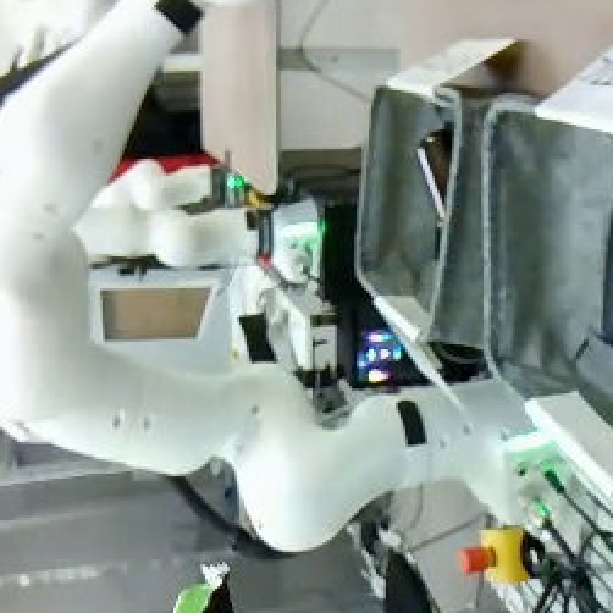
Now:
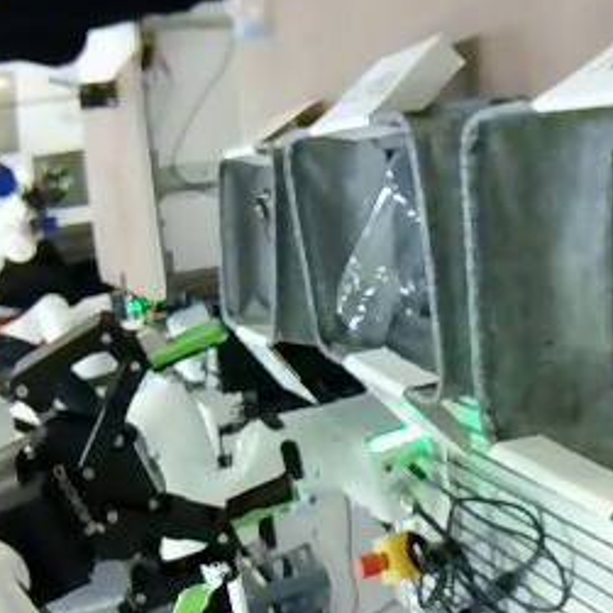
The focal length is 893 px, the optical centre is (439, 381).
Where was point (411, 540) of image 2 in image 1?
[527, 543]
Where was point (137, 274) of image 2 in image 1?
[247, 158]
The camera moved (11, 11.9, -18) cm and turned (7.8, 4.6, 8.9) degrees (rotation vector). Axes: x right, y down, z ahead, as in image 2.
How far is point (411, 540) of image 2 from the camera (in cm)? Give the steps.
In image 1: (527, 543)
Lens distortion: small
Corrected for the turn = (527, 543) rotated by (-7.8, -4.6, -8.9) degrees = (491, 660)
Shift in y = 660 - 540 = 120 px
Pixels from centre = 660 - 381 = 279 px
Depth = (focal length * move down - pixels from centre * move ahead) / shift = (893 * 11.9 - 279 * (-18)) / 120 = (10626.7 - (-5022)) / 120 = 15648.7 / 120 = 130.4 cm
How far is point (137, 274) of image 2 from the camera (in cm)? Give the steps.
In image 1: (247, 158)
Lens distortion: too large to triangulate
Estimated depth: about 241.7 cm
